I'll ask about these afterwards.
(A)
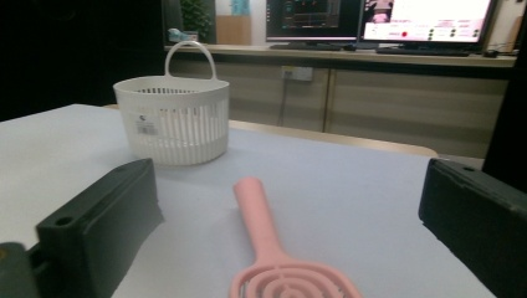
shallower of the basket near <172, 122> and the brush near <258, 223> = The brush
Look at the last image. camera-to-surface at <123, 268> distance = 0.068 m
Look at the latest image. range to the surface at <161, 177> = 0.336 m
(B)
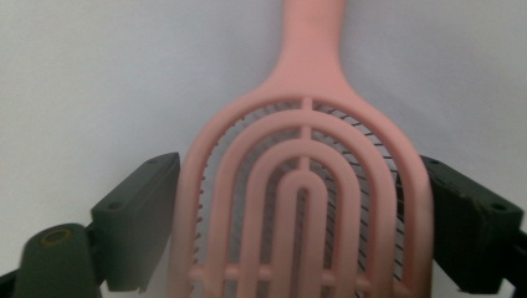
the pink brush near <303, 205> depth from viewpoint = 0.071 m
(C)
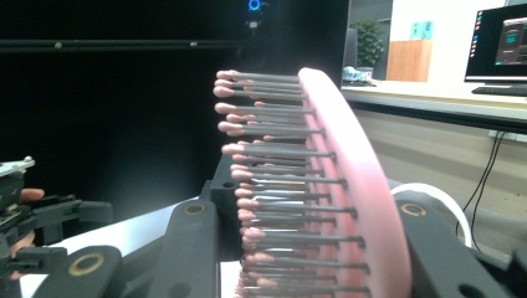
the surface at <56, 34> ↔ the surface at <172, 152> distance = 0.687 m
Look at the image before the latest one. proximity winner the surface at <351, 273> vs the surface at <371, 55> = The surface at <351, 273>
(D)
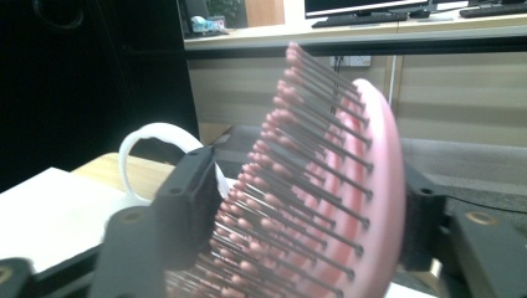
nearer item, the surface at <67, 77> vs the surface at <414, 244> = The surface at <414, 244>
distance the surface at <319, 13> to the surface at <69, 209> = 1.500 m
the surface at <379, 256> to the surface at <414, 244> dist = 0.025 m
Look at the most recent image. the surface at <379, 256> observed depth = 0.060 m
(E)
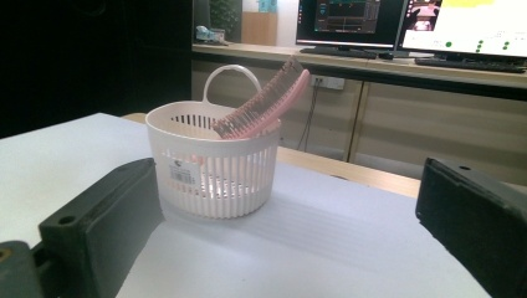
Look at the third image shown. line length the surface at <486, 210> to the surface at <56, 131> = 1.887 m
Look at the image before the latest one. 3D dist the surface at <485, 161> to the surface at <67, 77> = 1.945 m
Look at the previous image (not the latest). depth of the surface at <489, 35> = 0.691 m
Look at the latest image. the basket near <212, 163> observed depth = 0.266 m
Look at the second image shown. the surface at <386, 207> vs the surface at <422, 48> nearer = The surface at <386, 207>
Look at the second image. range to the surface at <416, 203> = 0.070 m
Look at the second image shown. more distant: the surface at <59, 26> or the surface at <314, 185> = The surface at <59, 26>
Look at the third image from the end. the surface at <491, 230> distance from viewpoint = 1.214 m
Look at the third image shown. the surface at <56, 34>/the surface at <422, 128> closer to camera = The surface at <56, 34>
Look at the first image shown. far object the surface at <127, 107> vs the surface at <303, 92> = The surface at <303, 92>
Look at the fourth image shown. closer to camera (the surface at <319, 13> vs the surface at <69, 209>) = The surface at <69, 209>
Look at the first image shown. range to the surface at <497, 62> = 1.096 m
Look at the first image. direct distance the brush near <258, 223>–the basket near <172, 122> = 0.182 m
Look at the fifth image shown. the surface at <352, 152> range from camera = 1.516 m
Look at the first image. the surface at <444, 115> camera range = 1.319 m
